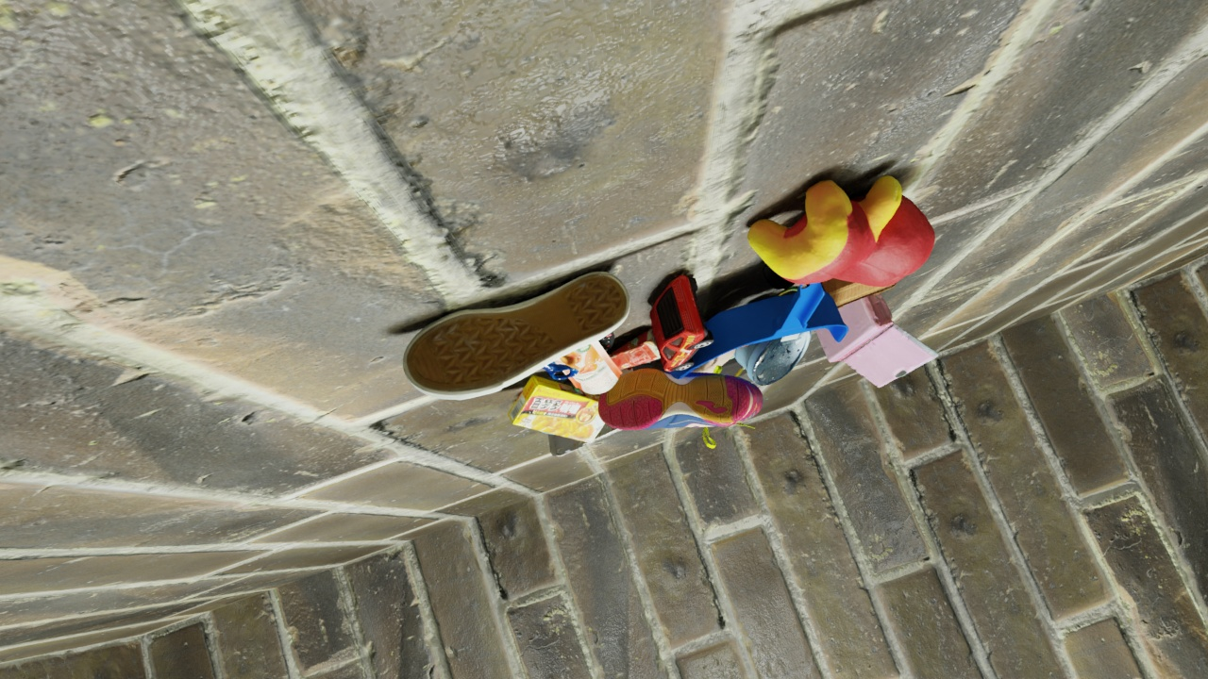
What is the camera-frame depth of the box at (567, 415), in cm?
139.2
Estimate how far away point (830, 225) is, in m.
0.88
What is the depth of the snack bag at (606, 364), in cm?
123.2
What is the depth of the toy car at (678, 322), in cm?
106.1
